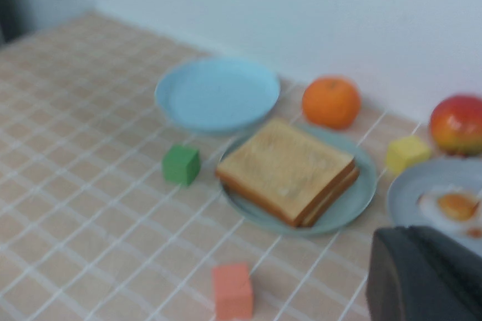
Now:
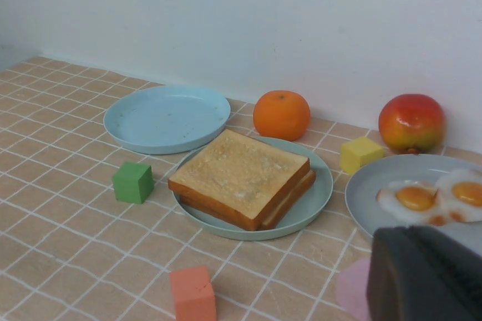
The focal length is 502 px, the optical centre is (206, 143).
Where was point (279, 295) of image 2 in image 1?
[312, 295]
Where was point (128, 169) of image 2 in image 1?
[178, 152]
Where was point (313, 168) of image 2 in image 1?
[357, 166]
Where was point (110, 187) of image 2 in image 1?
[159, 164]
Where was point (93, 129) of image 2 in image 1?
[144, 99]
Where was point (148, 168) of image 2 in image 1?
[196, 152]
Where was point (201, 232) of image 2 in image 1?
[243, 222]
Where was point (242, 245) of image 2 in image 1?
[281, 239]
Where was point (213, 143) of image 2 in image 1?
[261, 133]
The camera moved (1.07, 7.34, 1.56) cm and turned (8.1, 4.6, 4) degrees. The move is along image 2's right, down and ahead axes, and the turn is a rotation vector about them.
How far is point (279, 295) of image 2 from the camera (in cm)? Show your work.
Match in image 1: (312, 295)
Lens distortion: small
Corrected for the turn = (312, 295) rotated by (-8.1, -4.6, -4) degrees = (288, 367)
Shift in y = 367 - 295 = 72 px
Pixels from centre = 367 - 143 = 224 px
Depth = (focal length * move down - pixels from centre * move ahead) / shift = (502 * 7.34 - 224 * 1.56) / 72 = (3684.68 - 349.44) / 72 = 3335.24 / 72 = 46.3 cm
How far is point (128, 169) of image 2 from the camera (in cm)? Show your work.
Match in image 1: (178, 152)
Lens distortion: small
Corrected for the turn = (178, 152) rotated by (-8.1, -4.6, -4) degrees = (140, 227)
Shift in y = 227 - 169 = 58 px
Pixels from centre = 227 - 143 = 84 px
Depth = (focal length * move down - pixels from centre * move ahead) / shift = (502 * 7.34 - 84 * 1.56) / 58 = (3684.68 - 131.04) / 58 = 3553.64 / 58 = 61.3 cm
